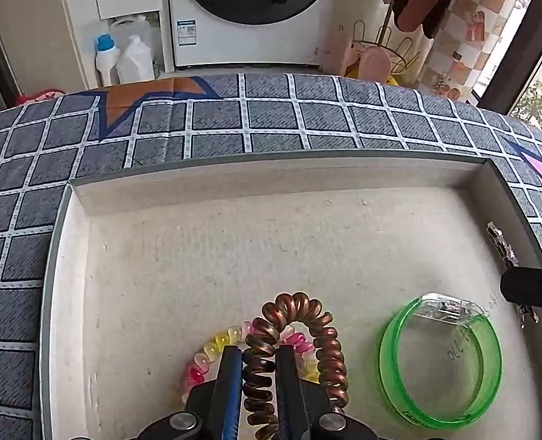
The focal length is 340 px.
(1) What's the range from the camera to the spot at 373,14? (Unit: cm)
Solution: 109.0 centimetres
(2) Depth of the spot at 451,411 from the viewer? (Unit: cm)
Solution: 14.4 centimetres
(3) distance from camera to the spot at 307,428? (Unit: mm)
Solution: 68 millimetres
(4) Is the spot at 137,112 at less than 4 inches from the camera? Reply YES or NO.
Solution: NO
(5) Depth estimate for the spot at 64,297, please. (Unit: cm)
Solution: 14.6 centimetres
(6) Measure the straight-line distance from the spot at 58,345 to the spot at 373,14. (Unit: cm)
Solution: 137.5 centimetres
